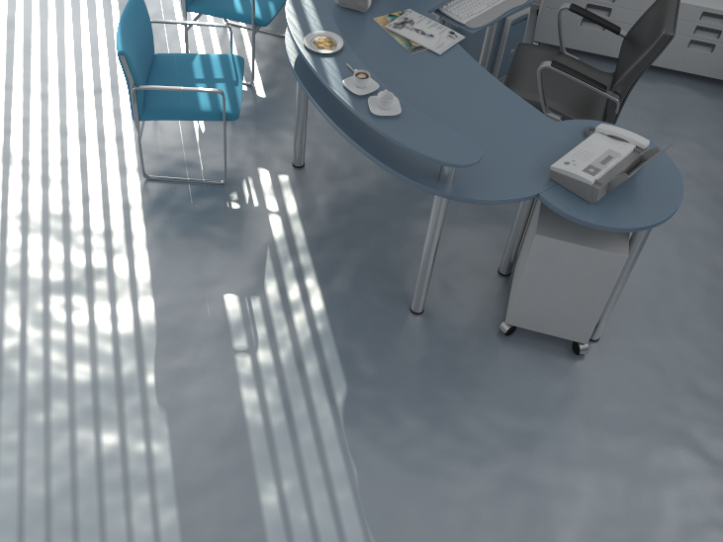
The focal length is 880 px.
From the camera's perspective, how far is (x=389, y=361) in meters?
3.60

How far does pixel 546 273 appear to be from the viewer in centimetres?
344

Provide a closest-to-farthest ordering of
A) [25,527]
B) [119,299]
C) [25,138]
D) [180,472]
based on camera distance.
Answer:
[25,527], [180,472], [119,299], [25,138]

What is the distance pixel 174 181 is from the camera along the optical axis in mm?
4196

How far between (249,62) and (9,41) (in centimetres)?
133

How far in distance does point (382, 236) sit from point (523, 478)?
1.32 m

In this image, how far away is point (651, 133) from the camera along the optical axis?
482cm

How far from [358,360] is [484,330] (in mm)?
573

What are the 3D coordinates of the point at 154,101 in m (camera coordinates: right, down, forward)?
(-0.94, -0.77, 3.97)

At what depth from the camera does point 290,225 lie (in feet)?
13.4

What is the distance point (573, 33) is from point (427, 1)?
1.42m

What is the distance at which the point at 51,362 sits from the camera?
3436 mm

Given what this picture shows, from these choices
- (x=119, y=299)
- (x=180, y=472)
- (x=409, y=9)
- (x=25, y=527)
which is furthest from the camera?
(x=409, y=9)

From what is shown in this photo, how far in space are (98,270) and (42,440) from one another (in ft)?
2.79

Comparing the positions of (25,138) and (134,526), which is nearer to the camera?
(134,526)

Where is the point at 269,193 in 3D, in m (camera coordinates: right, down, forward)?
(-0.44, -0.37, 4.21)

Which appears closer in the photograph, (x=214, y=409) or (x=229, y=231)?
(x=214, y=409)

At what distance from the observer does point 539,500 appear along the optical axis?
323cm

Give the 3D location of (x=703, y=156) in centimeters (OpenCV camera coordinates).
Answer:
(183, -61, 472)

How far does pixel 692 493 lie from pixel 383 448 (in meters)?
1.18

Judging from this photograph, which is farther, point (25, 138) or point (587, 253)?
point (25, 138)

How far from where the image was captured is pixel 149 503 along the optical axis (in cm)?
308

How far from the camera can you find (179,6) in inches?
206
